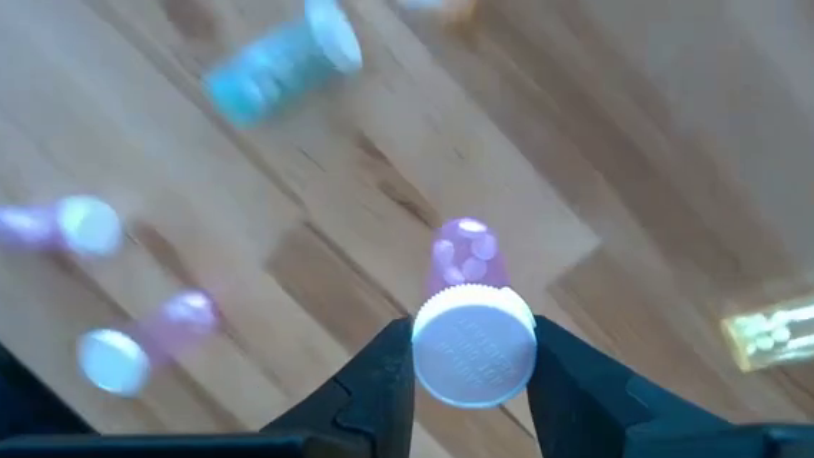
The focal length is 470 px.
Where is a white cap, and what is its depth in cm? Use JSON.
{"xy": [474, 337], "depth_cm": 9.0}
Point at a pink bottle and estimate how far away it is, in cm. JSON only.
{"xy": [122, 354], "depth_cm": 19.4}
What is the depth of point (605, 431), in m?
0.07
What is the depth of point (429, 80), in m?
0.20
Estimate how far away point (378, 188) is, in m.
0.21
